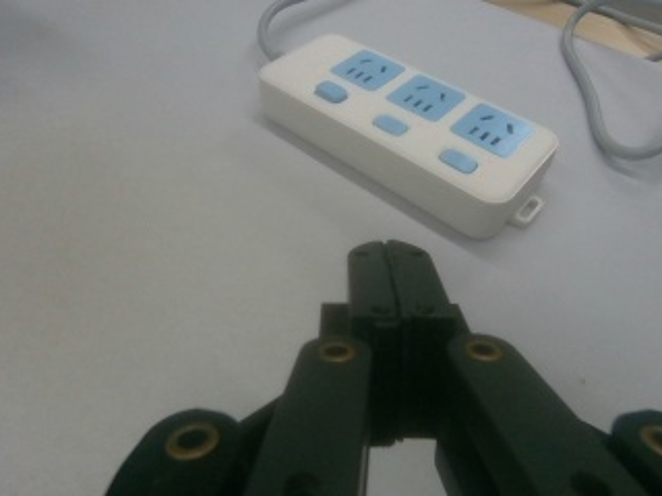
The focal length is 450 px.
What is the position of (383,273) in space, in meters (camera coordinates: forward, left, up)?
(0.101, -0.012, -0.006)

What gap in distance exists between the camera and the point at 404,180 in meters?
0.232

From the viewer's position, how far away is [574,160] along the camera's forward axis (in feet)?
0.866

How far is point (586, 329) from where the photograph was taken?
0.196 m

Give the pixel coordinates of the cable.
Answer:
(636, 151)

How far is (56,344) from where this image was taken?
0.635 feet

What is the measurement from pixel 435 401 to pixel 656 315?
0.178 m

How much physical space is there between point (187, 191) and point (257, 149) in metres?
0.049

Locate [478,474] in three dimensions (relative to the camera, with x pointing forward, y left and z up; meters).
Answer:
(0.060, -0.020, -0.031)

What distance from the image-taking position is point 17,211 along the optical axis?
0.787ft

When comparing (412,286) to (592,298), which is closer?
(412,286)

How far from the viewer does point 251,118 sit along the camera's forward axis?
0.288 metres

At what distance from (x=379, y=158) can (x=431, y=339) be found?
16.6 cm

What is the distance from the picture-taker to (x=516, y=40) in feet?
1.145

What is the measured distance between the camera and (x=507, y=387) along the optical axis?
0.204 feet

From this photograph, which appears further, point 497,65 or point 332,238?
point 497,65

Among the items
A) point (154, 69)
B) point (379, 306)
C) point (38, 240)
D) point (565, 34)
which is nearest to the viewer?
point (379, 306)

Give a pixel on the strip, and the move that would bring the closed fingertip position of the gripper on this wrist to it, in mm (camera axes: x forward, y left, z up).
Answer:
(408, 125), offset (125, -29, 72)

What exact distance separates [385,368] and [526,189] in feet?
0.557
